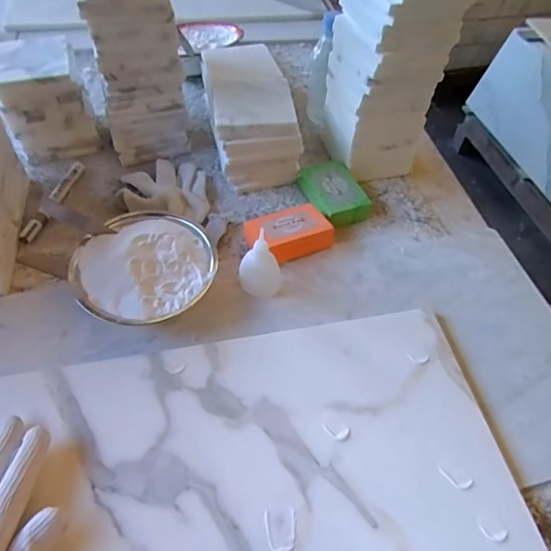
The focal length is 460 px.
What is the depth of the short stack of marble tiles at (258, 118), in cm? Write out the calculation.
Endpoints: (237, 46), (270, 188)
True size ≈ 20.9 cm
Size in the image = √((270 − 237)² + (188 − 46)²) = 146 px
Distance from the camera = focal length × true size / size in the image = 460 × 20.9 / 146 = 65.8 cm
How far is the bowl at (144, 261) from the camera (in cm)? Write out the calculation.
Endpoints: (68, 267), (218, 267)
True size ≈ 16.2 cm
Size in the image = 218 − 68 = 150 px
Distance from the camera = focal length × true size / size in the image = 460 × 16.2 / 150 = 49.7 cm
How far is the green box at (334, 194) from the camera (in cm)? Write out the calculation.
Endpoints: (312, 164), (355, 222)
True size ≈ 9.6 cm
Size in the image = √((355 − 312)² + (222 − 164)²) = 72 px
Distance from the camera = focal length × true size / size in the image = 460 × 9.6 / 72 = 61.3 cm
